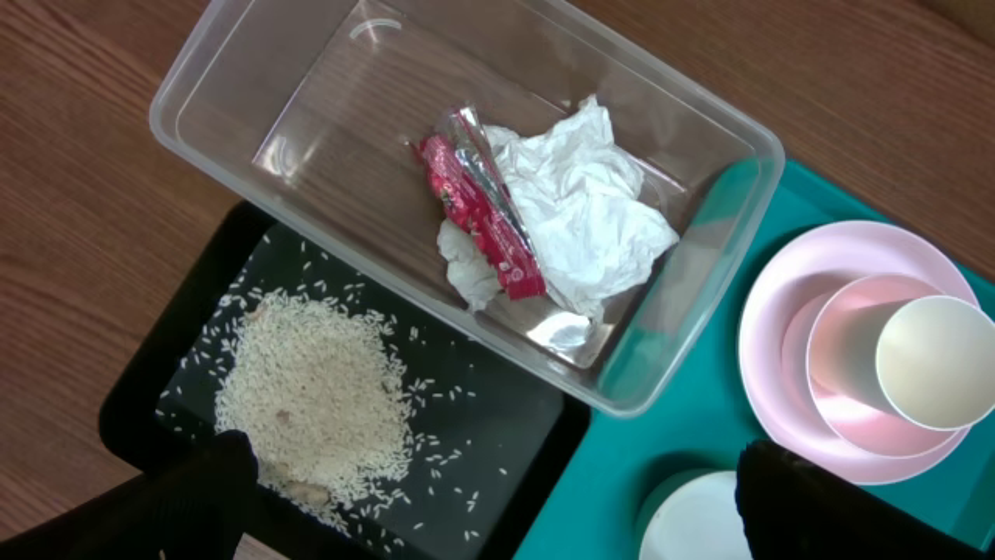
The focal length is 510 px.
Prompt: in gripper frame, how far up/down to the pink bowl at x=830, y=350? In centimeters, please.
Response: Down by 10.9 centimeters.

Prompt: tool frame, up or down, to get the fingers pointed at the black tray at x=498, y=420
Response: Down.

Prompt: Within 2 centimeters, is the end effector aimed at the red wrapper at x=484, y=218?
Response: No.

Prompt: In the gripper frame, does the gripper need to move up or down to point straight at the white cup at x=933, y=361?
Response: Down.

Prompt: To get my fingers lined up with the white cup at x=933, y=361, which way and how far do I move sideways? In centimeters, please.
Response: Right by 24.8 centimeters.

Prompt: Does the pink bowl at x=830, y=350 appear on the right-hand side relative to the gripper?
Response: Yes.

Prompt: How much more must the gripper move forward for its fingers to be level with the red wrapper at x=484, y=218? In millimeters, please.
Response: 236 millimeters.

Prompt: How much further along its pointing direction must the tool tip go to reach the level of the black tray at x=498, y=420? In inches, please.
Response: 8.3 inches.

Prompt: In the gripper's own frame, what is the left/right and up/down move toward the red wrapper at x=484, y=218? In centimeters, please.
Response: Left by 1.0 centimeters, down by 3.3 centimeters.

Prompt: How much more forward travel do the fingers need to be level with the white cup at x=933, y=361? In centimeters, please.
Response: 16.6 centimeters.

